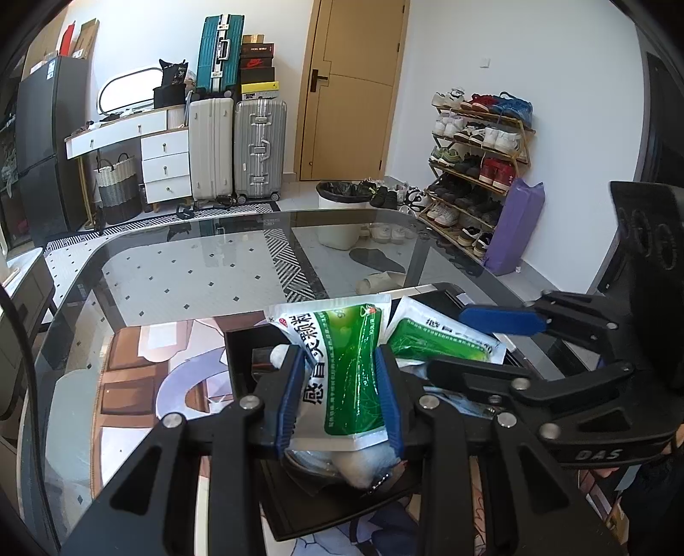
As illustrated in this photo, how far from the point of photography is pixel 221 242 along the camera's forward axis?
1.294 feet

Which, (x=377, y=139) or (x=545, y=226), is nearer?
(x=545, y=226)

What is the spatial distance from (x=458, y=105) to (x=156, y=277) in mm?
1755

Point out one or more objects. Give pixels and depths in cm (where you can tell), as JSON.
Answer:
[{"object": "black tray", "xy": [240, 359], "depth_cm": 14.6}, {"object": "green-and-white sachet", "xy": [344, 372], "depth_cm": 11.6}, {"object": "glass table", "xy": [192, 273]}, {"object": "printed mat", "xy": [141, 385], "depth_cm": 16.6}]

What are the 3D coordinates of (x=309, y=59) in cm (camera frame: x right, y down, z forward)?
(-26.4, -186.5, 157.6)

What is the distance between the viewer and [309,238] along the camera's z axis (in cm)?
44.5

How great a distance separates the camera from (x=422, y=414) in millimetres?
73

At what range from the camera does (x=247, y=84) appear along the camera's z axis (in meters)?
1.291

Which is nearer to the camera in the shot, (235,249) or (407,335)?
(407,335)

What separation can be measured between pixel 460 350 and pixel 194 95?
1.900 metres

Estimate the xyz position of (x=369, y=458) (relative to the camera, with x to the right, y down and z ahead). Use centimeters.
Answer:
(1.3, 7.8, 9.9)

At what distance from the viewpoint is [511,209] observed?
3.726 ft

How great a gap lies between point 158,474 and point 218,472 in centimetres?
1.8

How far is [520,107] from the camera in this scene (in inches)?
36.84

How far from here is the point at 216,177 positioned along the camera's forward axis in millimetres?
1521

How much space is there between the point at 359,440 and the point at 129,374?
211 millimetres

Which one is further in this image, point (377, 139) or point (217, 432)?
point (377, 139)

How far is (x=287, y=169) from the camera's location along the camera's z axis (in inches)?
85.36
